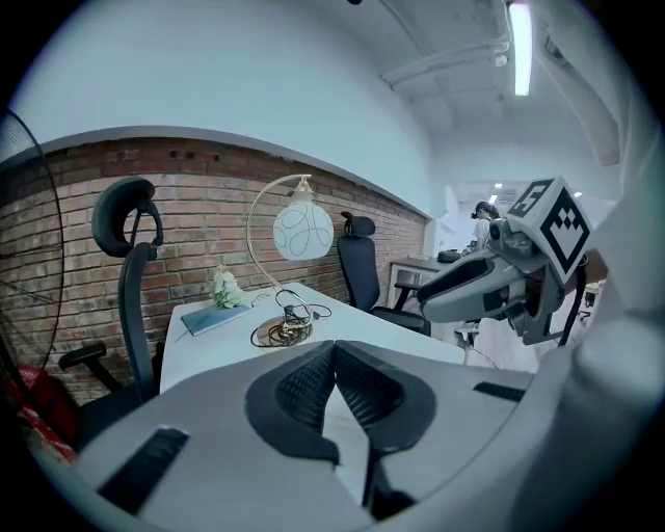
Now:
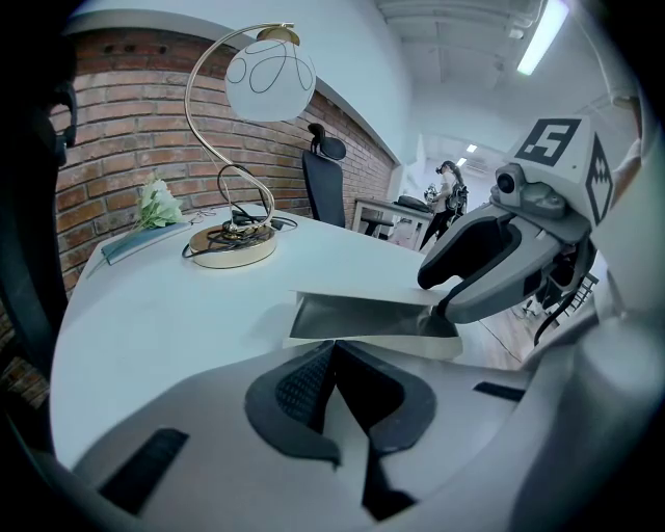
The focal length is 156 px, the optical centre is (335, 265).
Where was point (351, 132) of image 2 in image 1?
[380, 204]
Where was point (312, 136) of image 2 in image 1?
[345, 219]
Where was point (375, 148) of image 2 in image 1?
[404, 210]
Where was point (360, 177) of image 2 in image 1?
[392, 241]
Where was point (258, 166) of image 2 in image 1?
hidden
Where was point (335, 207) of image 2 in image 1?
[368, 278]
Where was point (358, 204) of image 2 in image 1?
[394, 266]
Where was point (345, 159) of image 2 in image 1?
[377, 230]
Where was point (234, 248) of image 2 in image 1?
[287, 345]
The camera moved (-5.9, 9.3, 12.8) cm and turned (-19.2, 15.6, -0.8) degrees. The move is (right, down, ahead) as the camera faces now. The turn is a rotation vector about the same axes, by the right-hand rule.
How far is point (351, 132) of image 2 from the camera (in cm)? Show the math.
Same point in image 1: (380, 204)
Lens distortion: too large to triangulate
Depth ≈ 110.6 cm
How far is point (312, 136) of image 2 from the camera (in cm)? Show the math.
Same point in image 1: (345, 219)
Lens distortion: too large to triangulate
Depth ≈ 80.8 cm
